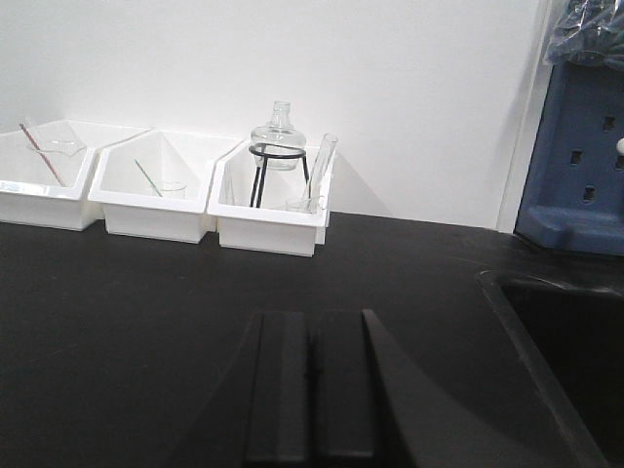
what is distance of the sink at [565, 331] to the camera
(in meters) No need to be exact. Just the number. 0.54
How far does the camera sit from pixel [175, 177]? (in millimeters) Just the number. 830
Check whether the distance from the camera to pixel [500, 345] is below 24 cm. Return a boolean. False
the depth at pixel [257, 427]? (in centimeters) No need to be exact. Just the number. 7
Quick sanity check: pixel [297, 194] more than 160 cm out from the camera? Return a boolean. False
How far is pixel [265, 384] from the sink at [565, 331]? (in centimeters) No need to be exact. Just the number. 55
